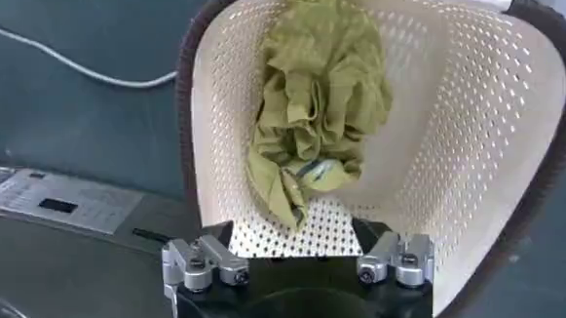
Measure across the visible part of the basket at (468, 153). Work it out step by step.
Actual size ≈ 34.8 cm
Edge pixels: (179, 63), (556, 177)
Size in the image = sqrt((556 - 179)^2 + (177 - 63)^2) = 394 px
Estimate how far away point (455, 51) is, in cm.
33.5
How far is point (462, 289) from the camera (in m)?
0.350
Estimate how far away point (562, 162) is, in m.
0.268
